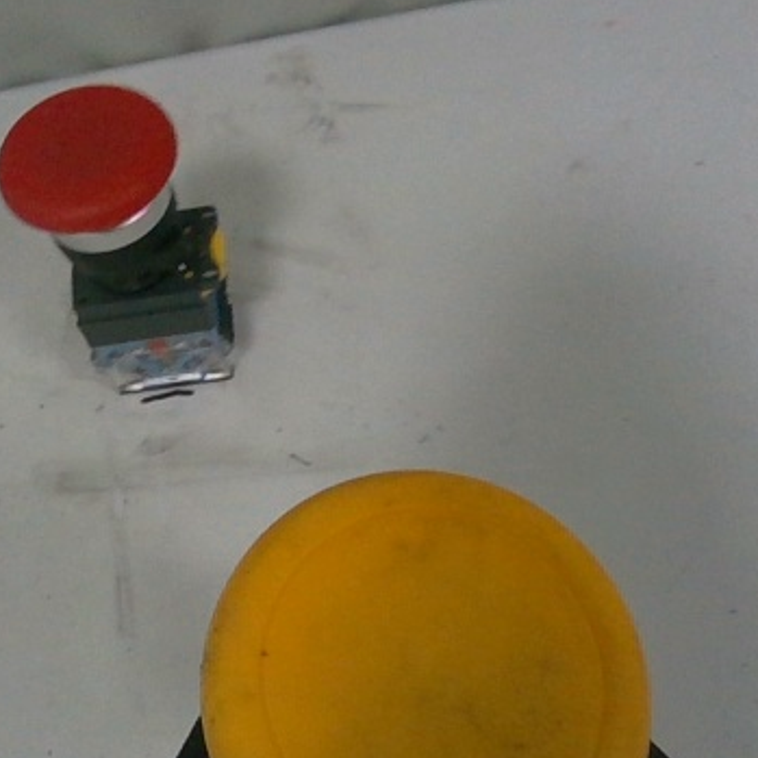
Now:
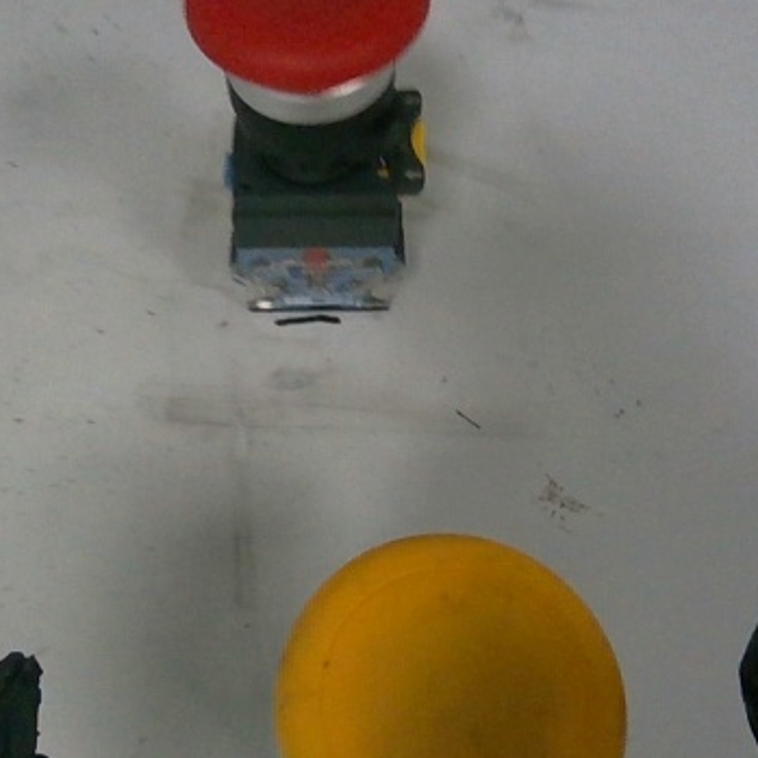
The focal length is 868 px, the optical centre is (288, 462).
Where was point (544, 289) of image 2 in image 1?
[358, 345]
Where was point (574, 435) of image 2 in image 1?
[387, 461]
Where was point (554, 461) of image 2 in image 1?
hidden
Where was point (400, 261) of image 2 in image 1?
[227, 339]
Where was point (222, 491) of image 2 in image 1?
[105, 544]
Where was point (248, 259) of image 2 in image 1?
[105, 354]
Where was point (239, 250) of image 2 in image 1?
[97, 348]
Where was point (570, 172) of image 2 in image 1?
[376, 245]
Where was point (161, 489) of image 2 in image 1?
[56, 548]
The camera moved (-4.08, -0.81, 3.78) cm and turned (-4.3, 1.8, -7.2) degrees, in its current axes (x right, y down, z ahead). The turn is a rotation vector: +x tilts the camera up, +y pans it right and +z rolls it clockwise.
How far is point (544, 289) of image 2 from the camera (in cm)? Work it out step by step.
In image 1: (358, 345)
Lens distortion: small
Corrected for the turn = (358, 345) rotated by (4.3, -1.8, 7.2) degrees = (350, 287)
Shift in x = 350 - 544 = -194 px
Pixels from centre = 350 - 288 = 62 px
Depth = (focal length * move right - pixels from centre * move ahead) / shift = (868 * (-4.08) - 62 * 3.78) / (-194) = (-3541.44 - 234.36) / (-194) = -3775.8 / (-194) = 19.5 cm
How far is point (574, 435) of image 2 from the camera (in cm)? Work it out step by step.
In image 1: (387, 461)
Lens distortion: small
Corrected for the turn = (387, 461) rotated by (4.3, -1.8, 7.2) degrees = (363, 407)
Shift in x = 363 - 574 = -211 px
Pixels from centre = 363 - 288 = 75 px
Depth = (focal length * move right - pixels from centre * move ahead) / shift = (868 * (-4.08) - 75 * 3.78) / (-211) = (-3541.44 - 283.5) / (-211) = -3824.94 / (-211) = 18.1 cm
